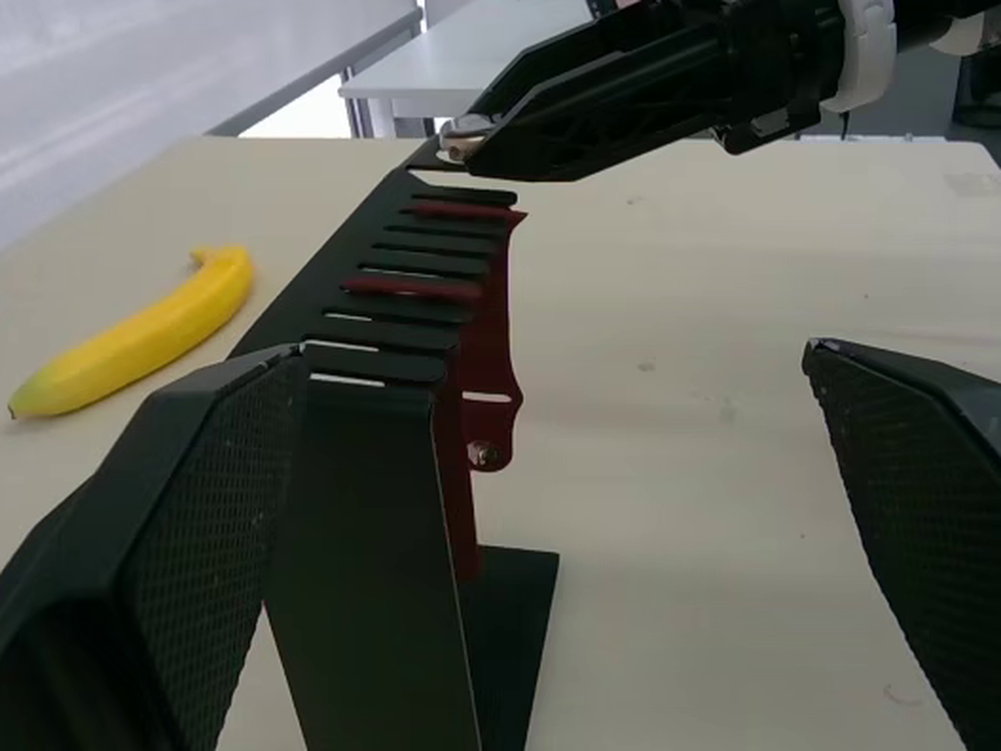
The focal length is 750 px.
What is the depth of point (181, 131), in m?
0.983
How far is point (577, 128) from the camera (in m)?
0.199
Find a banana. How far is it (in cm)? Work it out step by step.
Location: (152, 338)
Edge pixels: (41, 416), (249, 257)
Size in the image = √((249 − 41)² + (416 − 257)²) = 262 px
True size ≈ 16.5 cm
Depth = focal length × true size ÷ size in the image = 750 × 16.5 ÷ 262 = 47.2 cm
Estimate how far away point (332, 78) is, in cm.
131.6
